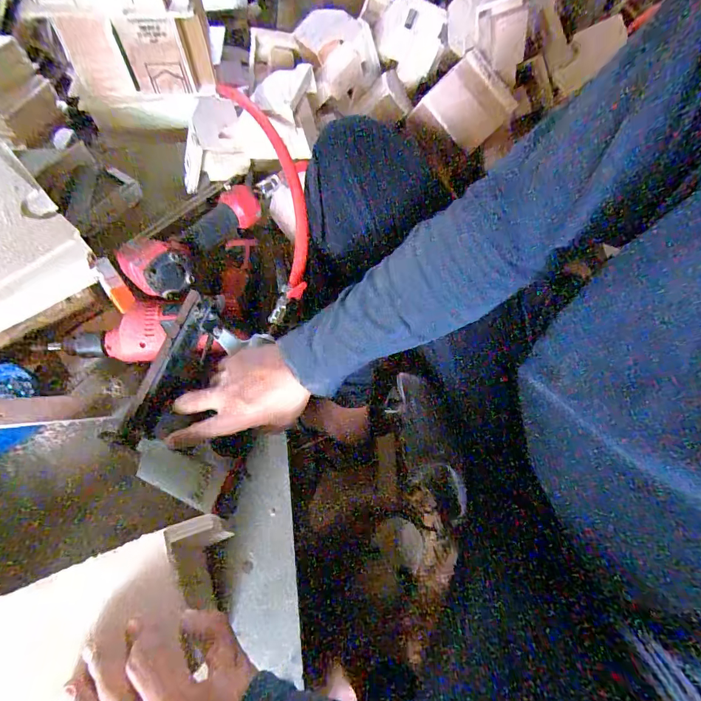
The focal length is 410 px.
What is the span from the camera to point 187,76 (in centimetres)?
69.0

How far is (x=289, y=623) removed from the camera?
1.302 feet

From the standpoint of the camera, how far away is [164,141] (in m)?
0.78

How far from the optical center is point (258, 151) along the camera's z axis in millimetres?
618

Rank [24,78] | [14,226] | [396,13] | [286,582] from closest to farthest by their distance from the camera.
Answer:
1. [286,582]
2. [14,226]
3. [396,13]
4. [24,78]

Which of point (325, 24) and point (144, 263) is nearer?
point (144, 263)

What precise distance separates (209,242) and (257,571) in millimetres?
395

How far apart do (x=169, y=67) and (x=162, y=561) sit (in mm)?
764

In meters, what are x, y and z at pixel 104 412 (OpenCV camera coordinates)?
(-0.276, 0.068, 0.446)

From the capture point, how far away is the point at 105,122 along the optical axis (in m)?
0.73

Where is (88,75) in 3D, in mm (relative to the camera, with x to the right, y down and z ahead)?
(-443, -461, 659)

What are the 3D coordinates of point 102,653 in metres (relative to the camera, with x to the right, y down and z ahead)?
(-0.165, 0.200, 0.267)

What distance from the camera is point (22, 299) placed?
0.44 m

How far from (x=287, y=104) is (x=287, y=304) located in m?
0.28

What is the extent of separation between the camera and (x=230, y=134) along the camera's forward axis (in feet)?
1.96

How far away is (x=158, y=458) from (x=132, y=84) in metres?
0.66

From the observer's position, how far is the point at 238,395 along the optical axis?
1.235ft

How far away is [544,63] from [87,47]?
70.7 cm

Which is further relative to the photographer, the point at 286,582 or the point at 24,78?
the point at 24,78

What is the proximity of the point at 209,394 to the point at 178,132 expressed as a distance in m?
0.62

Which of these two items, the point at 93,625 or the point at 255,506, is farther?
the point at 255,506

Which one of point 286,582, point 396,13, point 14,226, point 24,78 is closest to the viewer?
point 286,582

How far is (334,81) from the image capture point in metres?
0.64
